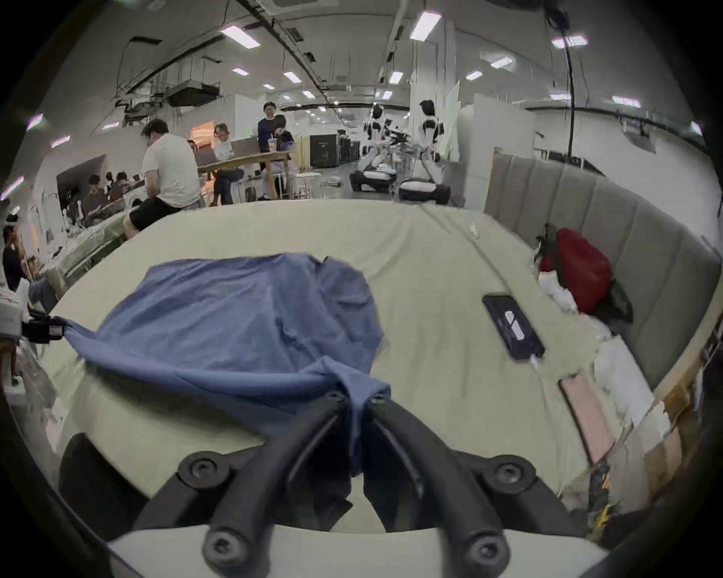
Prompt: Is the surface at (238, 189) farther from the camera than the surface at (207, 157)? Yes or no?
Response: Yes.

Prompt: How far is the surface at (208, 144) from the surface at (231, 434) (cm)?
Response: 818

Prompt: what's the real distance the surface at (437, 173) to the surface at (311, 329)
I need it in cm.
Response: 301

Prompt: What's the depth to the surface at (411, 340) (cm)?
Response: 31

